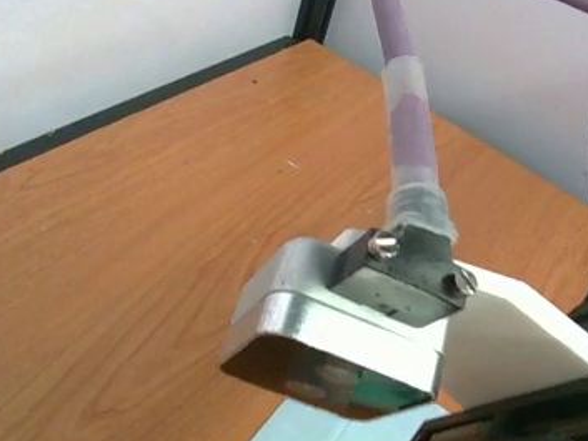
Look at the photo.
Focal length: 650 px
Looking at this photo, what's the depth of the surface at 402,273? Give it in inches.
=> Depth: 4.7 inches.
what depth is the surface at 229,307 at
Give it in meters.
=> The surface at 229,307 sits about 0.446 meters away.
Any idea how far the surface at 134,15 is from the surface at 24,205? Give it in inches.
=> The distance is about 7.8 inches.
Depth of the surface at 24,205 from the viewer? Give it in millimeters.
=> Close to 473 millimeters.
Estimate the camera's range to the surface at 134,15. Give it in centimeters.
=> Somewhere near 57.4 centimeters.
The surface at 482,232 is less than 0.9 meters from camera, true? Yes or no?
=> Yes.
